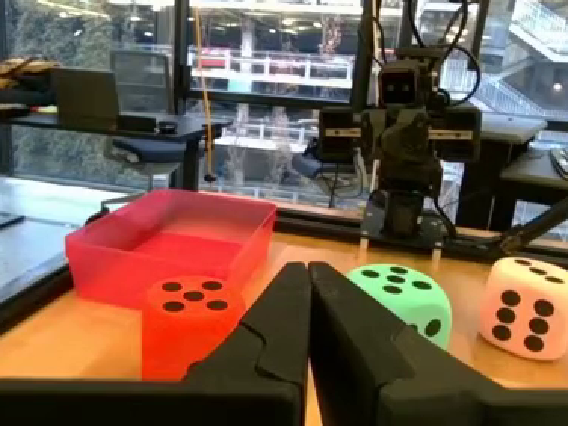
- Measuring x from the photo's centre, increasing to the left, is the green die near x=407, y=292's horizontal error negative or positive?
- negative
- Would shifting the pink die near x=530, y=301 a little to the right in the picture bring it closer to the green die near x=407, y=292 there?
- no
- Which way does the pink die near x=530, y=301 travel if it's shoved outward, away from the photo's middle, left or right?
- right
